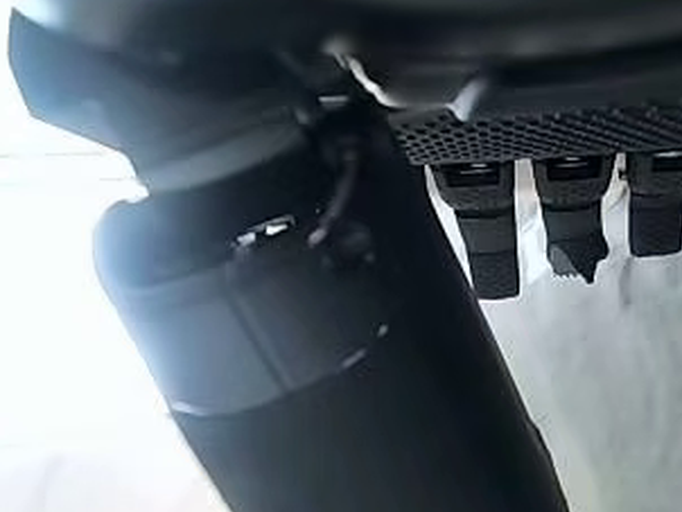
what is distance of the spot at pixel (222, 443) to the camera
roughly 77mm
Give me the depth of the spot at pixel (328, 325).
roughly 72mm
So how far is the spot at pixel (396, 118) from the spot at pixel (324, 404)?
roughly 44mm
